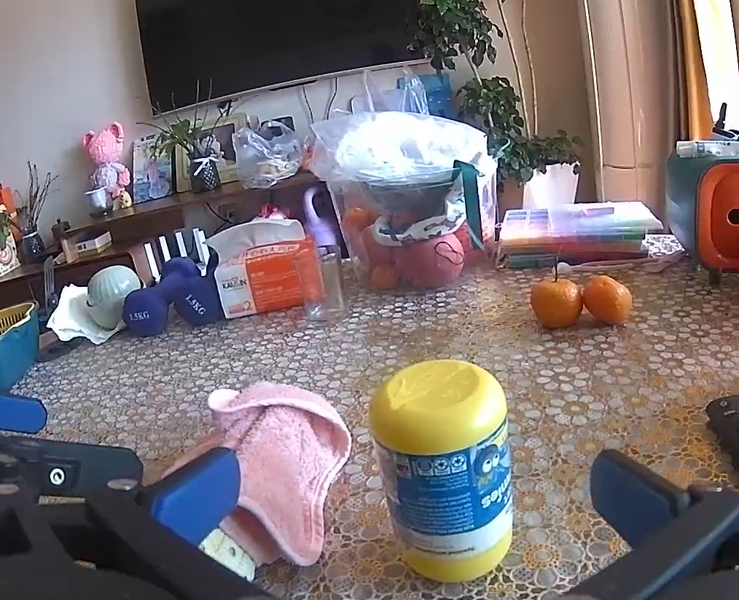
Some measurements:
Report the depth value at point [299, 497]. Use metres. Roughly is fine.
0.29 m
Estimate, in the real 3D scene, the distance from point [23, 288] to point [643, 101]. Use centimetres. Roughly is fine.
255 cm
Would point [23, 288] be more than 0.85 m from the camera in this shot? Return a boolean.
true
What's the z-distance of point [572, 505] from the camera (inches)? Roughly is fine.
11 in
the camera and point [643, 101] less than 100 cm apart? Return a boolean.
false
